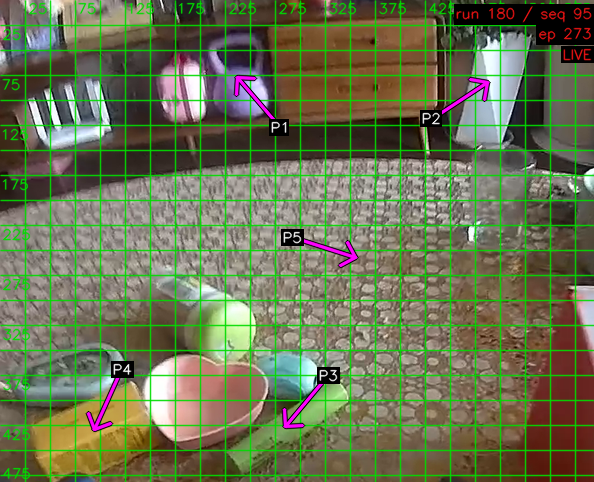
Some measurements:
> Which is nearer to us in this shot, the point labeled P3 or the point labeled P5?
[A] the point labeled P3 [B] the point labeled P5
A
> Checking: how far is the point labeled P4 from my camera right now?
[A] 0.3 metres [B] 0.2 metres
A
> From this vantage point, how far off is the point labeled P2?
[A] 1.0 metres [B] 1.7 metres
B
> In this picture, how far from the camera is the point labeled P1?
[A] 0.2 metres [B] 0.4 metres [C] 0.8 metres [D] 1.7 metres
D
